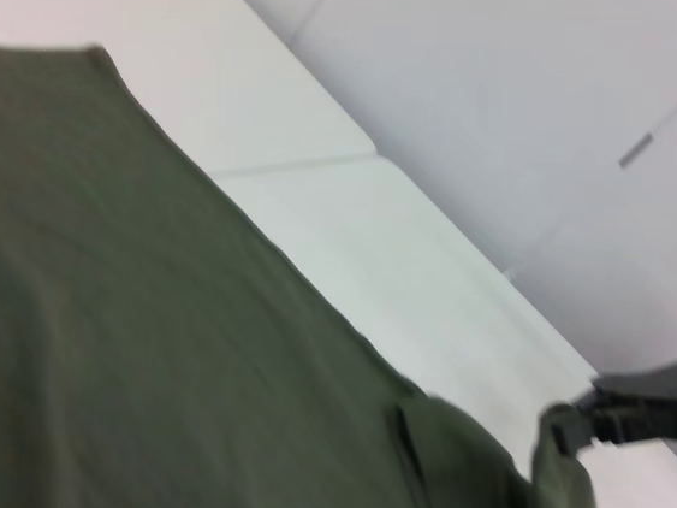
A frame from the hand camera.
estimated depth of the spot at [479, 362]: 64.6 centimeters
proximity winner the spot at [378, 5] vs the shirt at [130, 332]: the shirt at [130, 332]
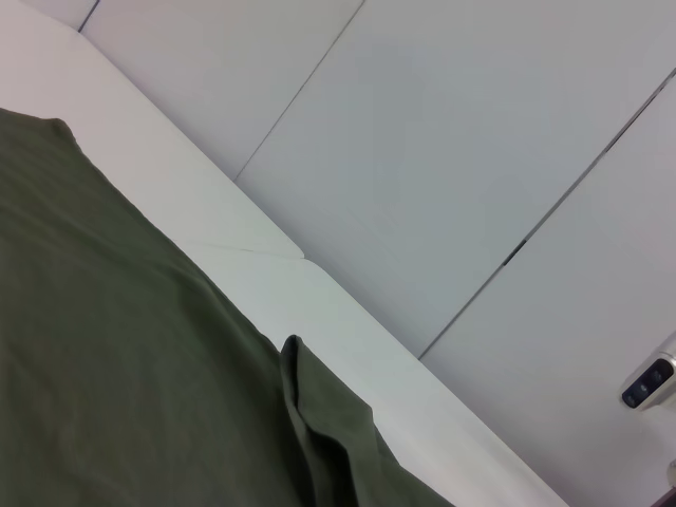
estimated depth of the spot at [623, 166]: 78.6 centimeters
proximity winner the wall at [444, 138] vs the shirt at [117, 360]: the shirt
